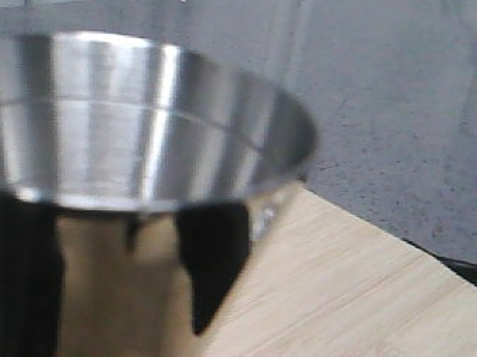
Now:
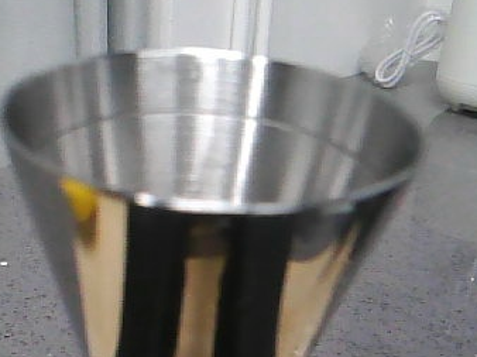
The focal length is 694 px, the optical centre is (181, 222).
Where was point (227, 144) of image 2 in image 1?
moved
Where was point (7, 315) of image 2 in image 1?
hidden
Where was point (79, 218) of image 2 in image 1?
moved
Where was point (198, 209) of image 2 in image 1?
moved
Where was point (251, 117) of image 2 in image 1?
moved
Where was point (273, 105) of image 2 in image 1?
moved
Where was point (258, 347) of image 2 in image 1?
on the gripper
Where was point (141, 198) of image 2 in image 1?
moved
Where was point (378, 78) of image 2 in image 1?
out of view
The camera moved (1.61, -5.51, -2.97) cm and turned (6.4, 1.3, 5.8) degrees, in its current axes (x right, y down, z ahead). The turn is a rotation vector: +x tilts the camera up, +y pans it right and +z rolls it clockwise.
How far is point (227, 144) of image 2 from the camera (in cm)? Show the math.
Match in image 1: it moved, so can't triangulate
Estimated depth: about 9.5 cm
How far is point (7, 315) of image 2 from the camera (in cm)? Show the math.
Match in image 1: hidden, so can't triangulate
Estimated depth: about 42.0 cm
